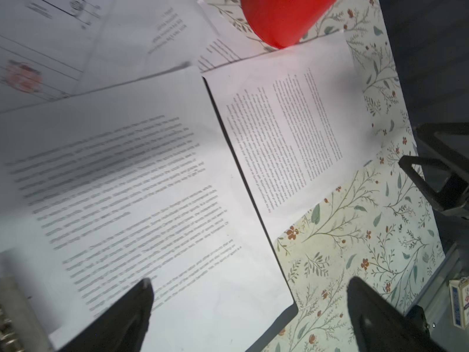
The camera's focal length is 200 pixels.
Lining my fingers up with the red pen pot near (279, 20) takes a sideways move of 4.0 centimeters to the right.
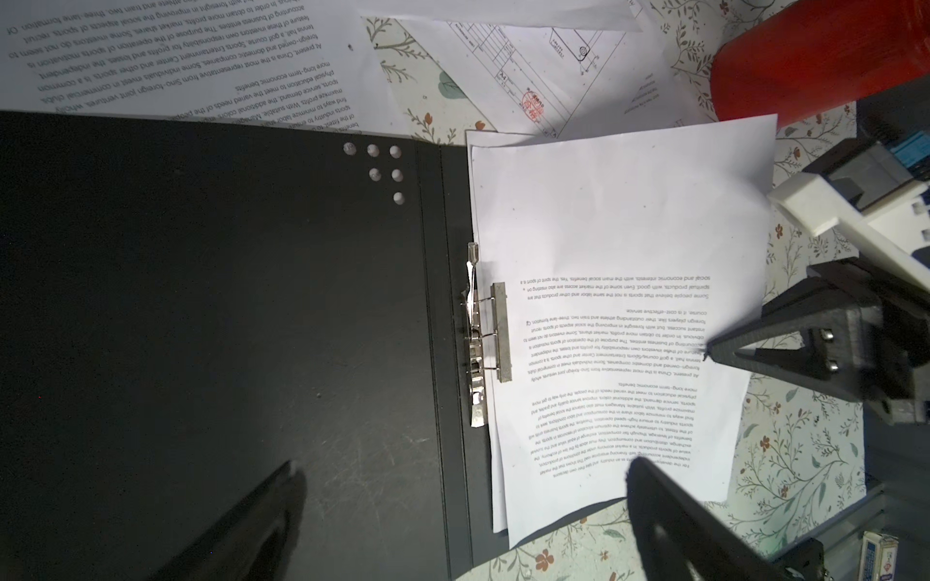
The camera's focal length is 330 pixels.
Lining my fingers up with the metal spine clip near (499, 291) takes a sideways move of 2.7 centimeters to the right.
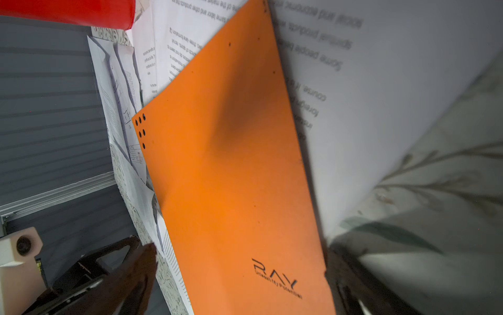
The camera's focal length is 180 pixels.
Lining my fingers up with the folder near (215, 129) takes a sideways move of 1.8 centimeters to the left.
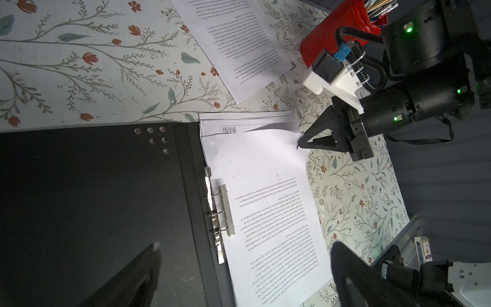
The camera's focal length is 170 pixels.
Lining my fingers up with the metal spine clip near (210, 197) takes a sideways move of 5.0 centimeters to the left.
